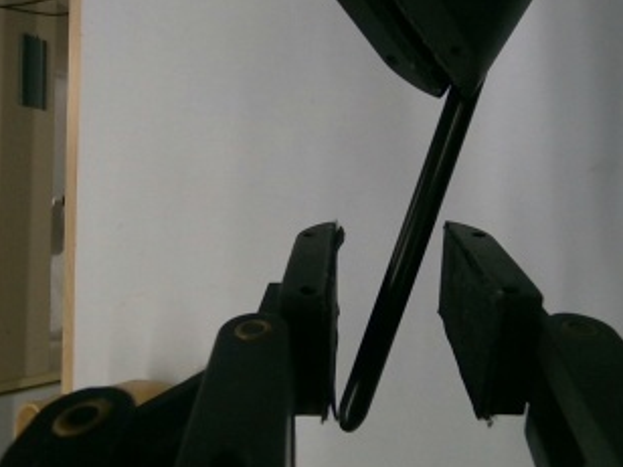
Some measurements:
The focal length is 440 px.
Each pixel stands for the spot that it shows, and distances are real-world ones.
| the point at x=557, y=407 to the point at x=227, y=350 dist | 2 inches |
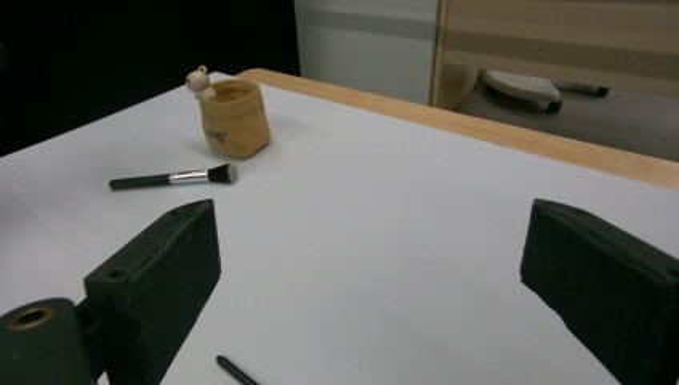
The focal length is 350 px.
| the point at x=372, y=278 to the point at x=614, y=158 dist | 14 inches |
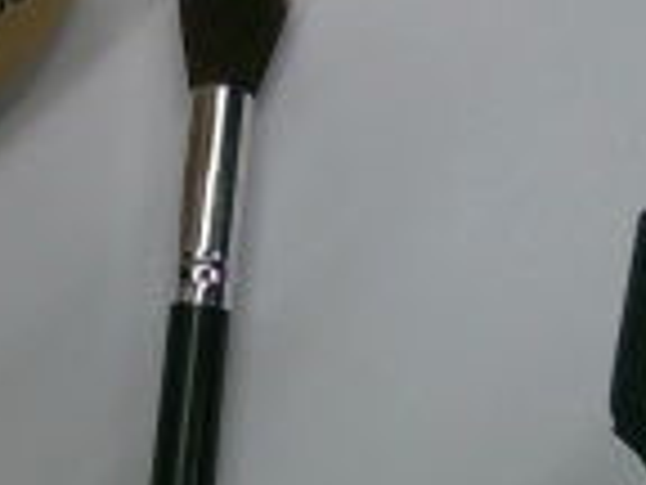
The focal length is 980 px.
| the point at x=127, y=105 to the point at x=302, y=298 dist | 2 inches |
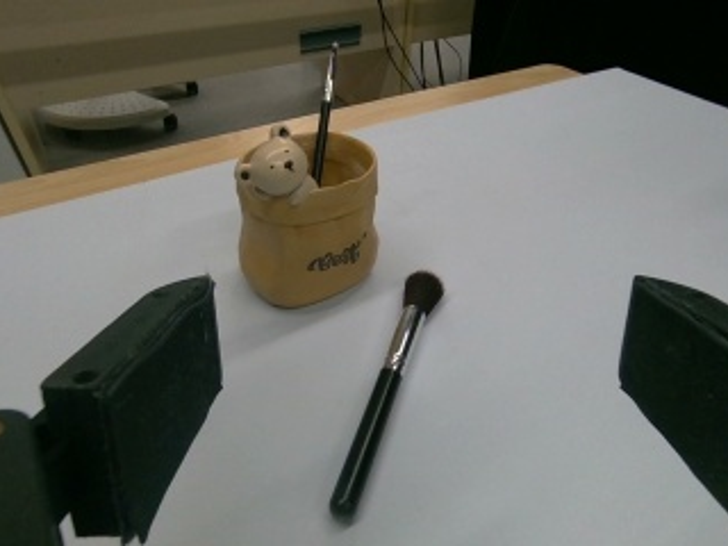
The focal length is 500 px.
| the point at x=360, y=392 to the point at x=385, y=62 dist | 66 inches |
